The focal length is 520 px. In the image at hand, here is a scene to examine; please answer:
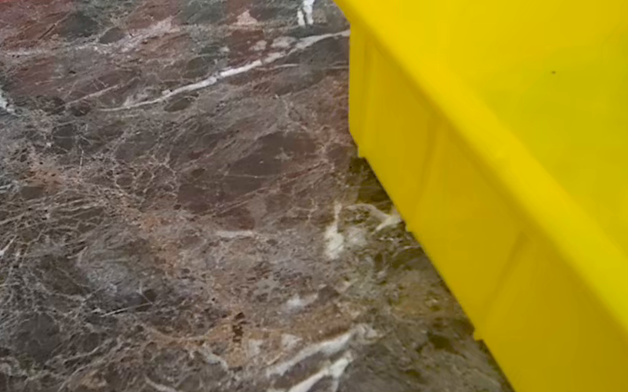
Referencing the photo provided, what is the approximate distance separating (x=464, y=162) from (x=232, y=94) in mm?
153

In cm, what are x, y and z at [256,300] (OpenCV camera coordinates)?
(-2.4, 3.8, 19.6)

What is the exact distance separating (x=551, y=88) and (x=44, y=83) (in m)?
0.269

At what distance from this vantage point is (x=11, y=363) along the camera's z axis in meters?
0.179

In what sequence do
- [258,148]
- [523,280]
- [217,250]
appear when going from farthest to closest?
1. [258,148]
2. [217,250]
3. [523,280]

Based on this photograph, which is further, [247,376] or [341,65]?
[341,65]

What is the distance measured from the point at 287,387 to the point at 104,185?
5.03 inches

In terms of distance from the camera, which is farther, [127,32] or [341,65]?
[127,32]

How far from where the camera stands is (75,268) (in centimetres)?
20.6

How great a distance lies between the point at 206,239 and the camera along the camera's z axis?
215 millimetres

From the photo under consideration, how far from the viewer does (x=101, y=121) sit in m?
0.265

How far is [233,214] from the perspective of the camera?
224mm

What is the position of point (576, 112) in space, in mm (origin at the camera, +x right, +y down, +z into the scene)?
(114, -34, 255)

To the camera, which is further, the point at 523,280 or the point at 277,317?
the point at 277,317

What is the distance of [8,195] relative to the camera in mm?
233

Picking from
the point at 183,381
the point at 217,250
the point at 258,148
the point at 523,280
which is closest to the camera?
the point at 523,280

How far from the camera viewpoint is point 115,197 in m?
0.231

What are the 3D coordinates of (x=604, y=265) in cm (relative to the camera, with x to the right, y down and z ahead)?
(6.0, 1.4, 12.0)

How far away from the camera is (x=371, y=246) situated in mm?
212

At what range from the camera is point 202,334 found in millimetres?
187

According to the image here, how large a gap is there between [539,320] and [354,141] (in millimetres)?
125

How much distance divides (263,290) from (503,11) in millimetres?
154

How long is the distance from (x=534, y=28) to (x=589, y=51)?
4.1 centimetres
